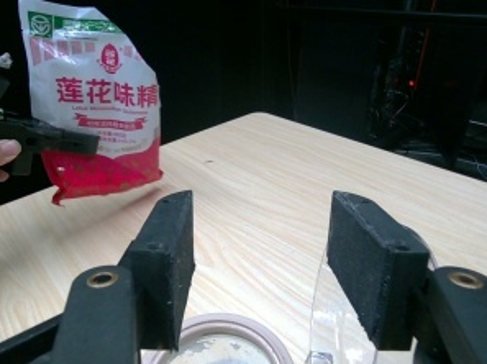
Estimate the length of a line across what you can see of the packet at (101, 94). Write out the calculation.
Actual size ≈ 12.4 cm
Opposite edges: (32, 103), (157, 87)
Size in the image = sqrt((157 - 32)^2 + (103 - 87)^2) = 126 px
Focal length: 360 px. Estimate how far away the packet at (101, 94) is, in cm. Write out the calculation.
Depth = focal length * actual size / size in the image = 360 * 12.4 / 126 = 35.4 cm
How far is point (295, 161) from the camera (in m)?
0.543
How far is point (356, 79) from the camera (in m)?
1.514
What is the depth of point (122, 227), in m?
0.428
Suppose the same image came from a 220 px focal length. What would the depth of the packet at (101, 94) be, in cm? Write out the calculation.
Depth = focal length * actual size / size in the image = 220 * 12.4 / 126 = 21.7 cm
